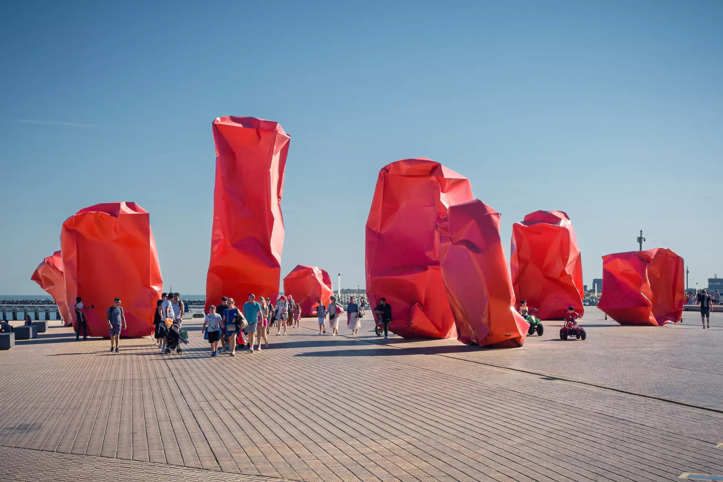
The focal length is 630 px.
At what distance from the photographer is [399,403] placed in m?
9.22

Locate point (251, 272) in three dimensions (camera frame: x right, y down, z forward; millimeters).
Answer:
(-4425, 1252, 25203)

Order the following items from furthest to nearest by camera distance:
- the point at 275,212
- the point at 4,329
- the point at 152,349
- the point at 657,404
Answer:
the point at 275,212 > the point at 4,329 > the point at 152,349 > the point at 657,404

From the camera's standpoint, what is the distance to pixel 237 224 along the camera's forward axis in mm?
25109

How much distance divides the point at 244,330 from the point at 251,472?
11981 mm

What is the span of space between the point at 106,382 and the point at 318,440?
19.6ft

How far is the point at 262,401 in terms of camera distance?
9445 mm

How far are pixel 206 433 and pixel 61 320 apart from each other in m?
33.1

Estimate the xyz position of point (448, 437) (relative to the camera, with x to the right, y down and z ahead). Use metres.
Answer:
(0.99, 2.24, 7.13)

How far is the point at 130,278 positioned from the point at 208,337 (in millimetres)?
5965

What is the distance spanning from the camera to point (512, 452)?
646 centimetres

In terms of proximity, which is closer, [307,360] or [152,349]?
[307,360]

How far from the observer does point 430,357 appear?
15.0 metres

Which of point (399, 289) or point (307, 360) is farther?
point (399, 289)

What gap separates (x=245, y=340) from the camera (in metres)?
18.7

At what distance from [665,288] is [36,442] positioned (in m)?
27.7

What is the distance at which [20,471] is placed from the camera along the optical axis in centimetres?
584

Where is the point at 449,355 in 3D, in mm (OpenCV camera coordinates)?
(2177, 2829, 15477)

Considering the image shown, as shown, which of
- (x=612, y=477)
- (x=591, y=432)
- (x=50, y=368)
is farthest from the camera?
(x=50, y=368)

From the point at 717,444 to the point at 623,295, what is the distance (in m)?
22.4

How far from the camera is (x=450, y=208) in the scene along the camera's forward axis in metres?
17.8

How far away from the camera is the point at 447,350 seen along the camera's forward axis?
55.2 ft

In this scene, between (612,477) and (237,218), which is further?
(237,218)
